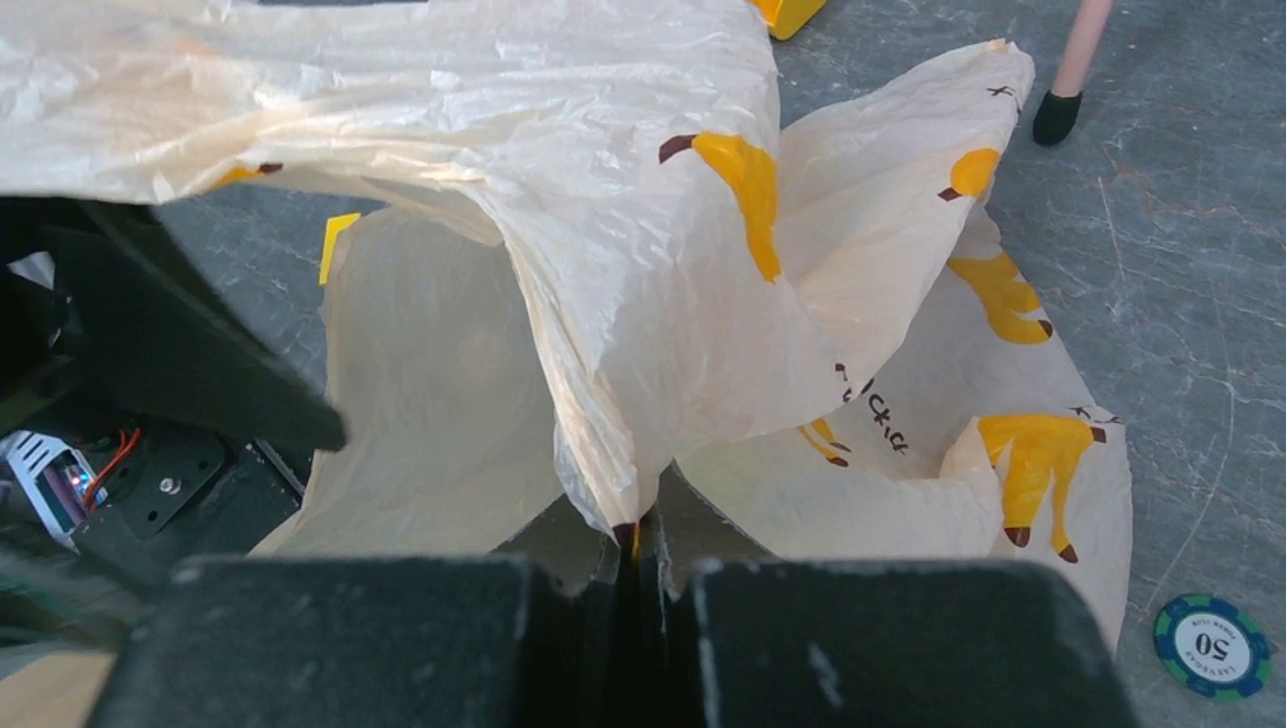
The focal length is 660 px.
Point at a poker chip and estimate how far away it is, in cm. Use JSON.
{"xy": [1212, 643], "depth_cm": 27.2}
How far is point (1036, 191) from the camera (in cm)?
35.7
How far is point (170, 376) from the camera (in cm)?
18.6
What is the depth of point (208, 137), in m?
0.117
